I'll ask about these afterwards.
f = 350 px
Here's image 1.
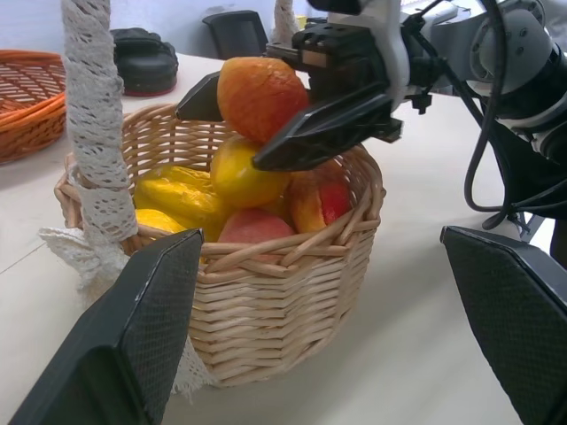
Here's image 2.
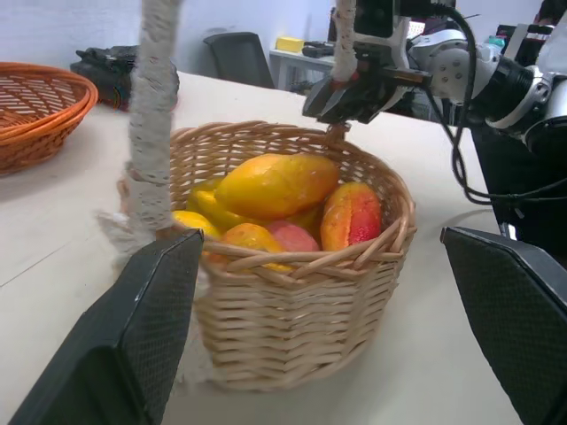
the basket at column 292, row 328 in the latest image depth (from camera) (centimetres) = 16.5
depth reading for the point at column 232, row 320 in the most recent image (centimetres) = 15.8
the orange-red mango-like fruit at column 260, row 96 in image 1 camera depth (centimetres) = 17.9
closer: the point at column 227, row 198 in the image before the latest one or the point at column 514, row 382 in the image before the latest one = point at column 514, row 382 in the image before the latest one
